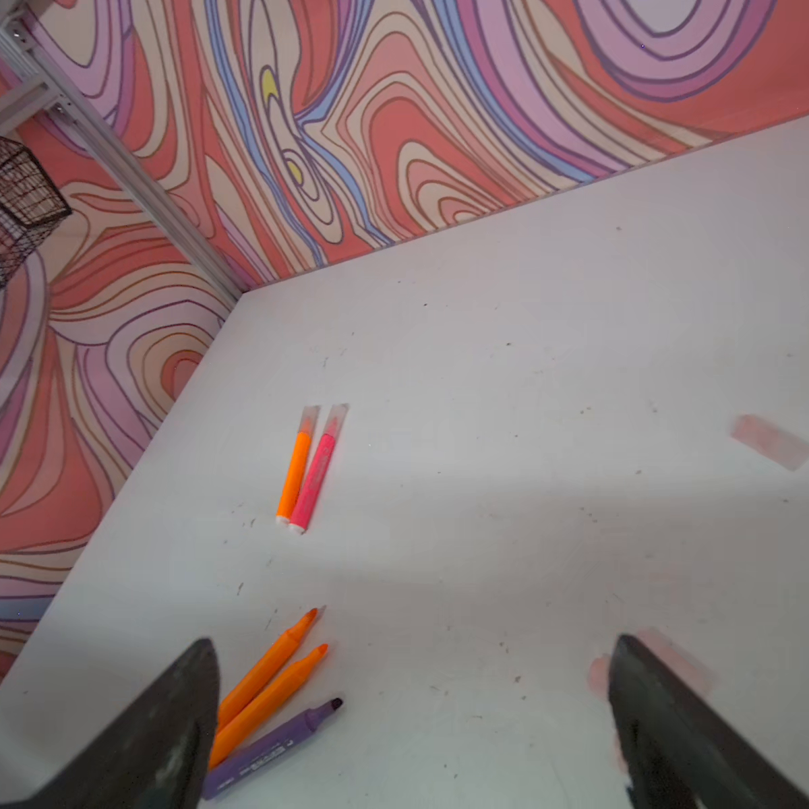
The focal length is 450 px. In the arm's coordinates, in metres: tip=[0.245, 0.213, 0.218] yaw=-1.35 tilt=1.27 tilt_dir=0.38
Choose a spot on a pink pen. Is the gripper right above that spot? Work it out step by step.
Pink pen: pixel (305, 507)
Where the gripper would land: (600, 788)
Error right in the image ≈ -0.218 m
Error up in the image ≈ 0.208 m
Image right, in the arm's axes = (cos(yaw), sin(yaw)) = (cos(-1.35), sin(-1.35)) = (0.219, -0.976)
Image up, in the arm's axes = (-sin(yaw), cos(yaw)) = (0.976, 0.219)
Move = error right × image right + error up × image up = -0.218 × (0.219, -0.976) + 0.208 × (0.976, 0.219) = (0.155, 0.258) m
Target = tip + move = (0.245, 0.213) + (0.155, 0.258) = (0.400, 0.471) m
Length of the move = √(0.155² + 0.258²) = 0.301 m
Lined up (within 0.02 m)? 0.301 ≥ 0.02, so no
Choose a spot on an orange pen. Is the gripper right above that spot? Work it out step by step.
Orange pen: pixel (282, 689)
Where the gripper would land: (600, 788)
Error right in the image ≈ -0.211 m
Error up in the image ≈ 0.062 m
Image right, in the arm's axes = (cos(yaw), sin(yaw)) = (cos(-1.35), sin(-1.35)) = (0.219, -0.976)
Image up, in the arm's axes = (-sin(yaw), cos(yaw)) = (0.976, 0.219)
Move = error right × image right + error up × image up = -0.211 × (0.219, -0.976) + 0.062 × (0.976, 0.219) = (0.014, 0.220) m
Target = tip + move = (0.245, 0.213) + (0.014, 0.220) = (0.259, 0.433) m
Length of the move = √(0.014² + 0.220²) = 0.220 m
Lined up (within 0.02 m)? 0.220 ≥ 0.02, so no
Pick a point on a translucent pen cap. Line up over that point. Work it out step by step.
Translucent pen cap: pixel (340, 408)
Where the gripper would land: (600, 788)
Error right in the image ≈ -0.193 m
Error up in the image ≈ 0.320 m
Image right, in the arm's axes = (cos(yaw), sin(yaw)) = (cos(-1.35), sin(-1.35)) = (0.219, -0.976)
Image up, in the arm's axes = (-sin(yaw), cos(yaw)) = (0.976, 0.219)
Move = error right × image right + error up × image up = -0.193 × (0.219, -0.976) + 0.320 × (0.976, 0.219) = (0.270, 0.258) m
Target = tip + move = (0.245, 0.213) + (0.270, 0.258) = (0.515, 0.471) m
Length of the move = √(0.270² + 0.258²) = 0.373 m
Already lined up (within 0.02 m)? 0.373 ≥ 0.02, so no
